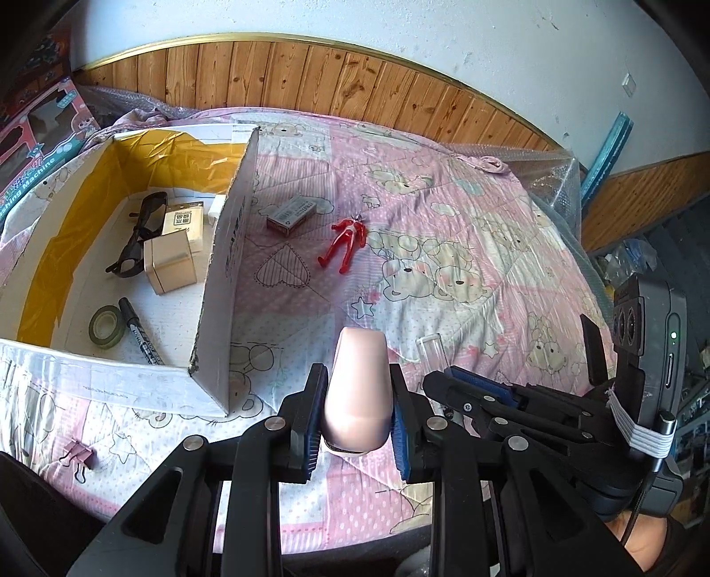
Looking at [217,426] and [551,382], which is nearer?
[217,426]

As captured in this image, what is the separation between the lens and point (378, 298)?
0.329 meters

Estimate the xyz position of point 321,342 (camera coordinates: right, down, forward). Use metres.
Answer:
(-0.035, 0.042, 0.274)

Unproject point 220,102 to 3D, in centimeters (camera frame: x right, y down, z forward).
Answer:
(-34.8, -51.2, 50.0)

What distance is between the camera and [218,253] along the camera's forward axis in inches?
6.61

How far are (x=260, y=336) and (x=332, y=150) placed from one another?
43.8cm

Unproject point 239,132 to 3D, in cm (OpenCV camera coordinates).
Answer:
(-14.5, -21.2, 27.3)

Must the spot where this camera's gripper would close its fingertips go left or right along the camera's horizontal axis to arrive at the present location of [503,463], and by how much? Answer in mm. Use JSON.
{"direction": "right", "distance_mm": 44}

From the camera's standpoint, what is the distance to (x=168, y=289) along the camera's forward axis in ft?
0.804

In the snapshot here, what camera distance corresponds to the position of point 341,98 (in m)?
0.562

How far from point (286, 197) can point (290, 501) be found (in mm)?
392

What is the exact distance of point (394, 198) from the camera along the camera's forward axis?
1.518 feet

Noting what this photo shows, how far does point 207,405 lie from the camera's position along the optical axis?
17.2cm

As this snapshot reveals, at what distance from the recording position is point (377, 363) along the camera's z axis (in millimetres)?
103

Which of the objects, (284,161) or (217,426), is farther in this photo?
(284,161)

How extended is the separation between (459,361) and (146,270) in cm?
36.1

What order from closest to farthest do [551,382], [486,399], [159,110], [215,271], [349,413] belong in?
[349,413] < [486,399] < [215,271] < [551,382] < [159,110]

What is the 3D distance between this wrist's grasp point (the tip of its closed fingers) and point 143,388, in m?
0.143

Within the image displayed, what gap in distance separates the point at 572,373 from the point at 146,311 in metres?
0.634

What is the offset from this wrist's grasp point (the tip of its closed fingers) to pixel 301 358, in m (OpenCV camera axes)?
(-0.051, 0.021, 0.128)

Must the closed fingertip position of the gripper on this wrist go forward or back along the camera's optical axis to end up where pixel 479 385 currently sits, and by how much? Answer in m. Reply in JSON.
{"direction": "forward", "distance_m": 0.034}

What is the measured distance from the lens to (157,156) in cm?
26.2

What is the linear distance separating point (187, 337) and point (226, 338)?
5.7 cm

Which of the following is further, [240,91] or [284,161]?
[240,91]

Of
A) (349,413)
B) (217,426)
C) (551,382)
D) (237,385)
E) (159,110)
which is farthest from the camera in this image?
(159,110)

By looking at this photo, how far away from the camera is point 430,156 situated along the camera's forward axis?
2.127 ft

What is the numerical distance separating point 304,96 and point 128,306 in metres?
0.628
